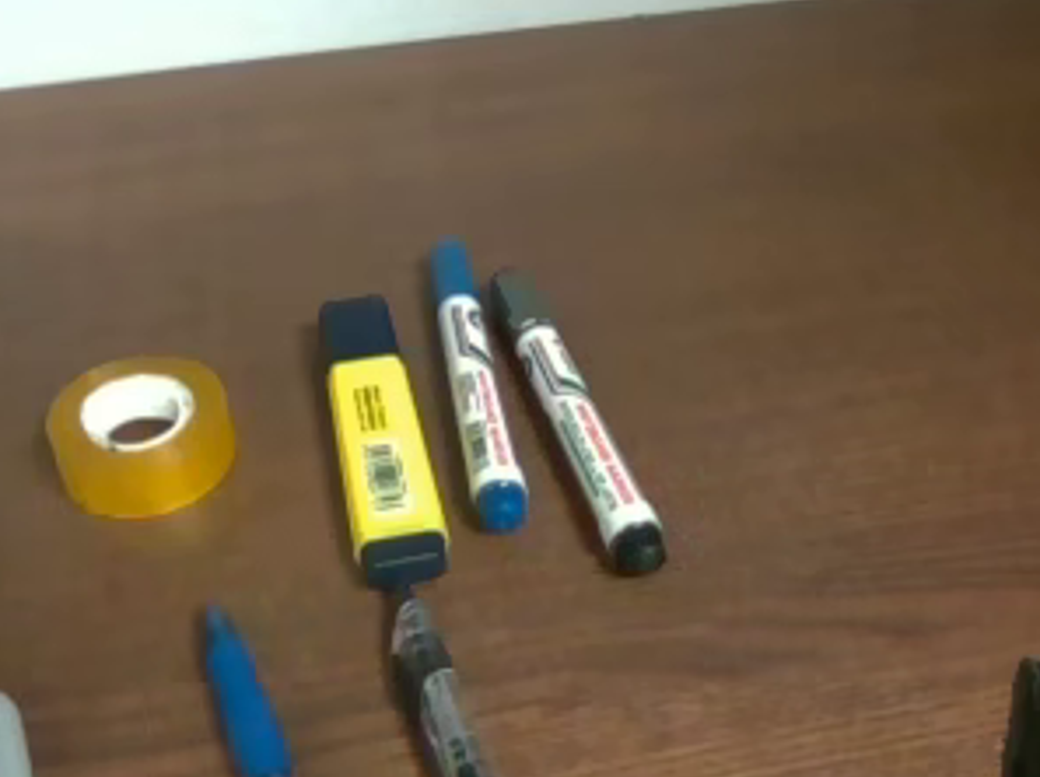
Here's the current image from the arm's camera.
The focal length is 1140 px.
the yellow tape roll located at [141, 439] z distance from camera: 14.0 in
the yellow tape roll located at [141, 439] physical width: 2.0 in
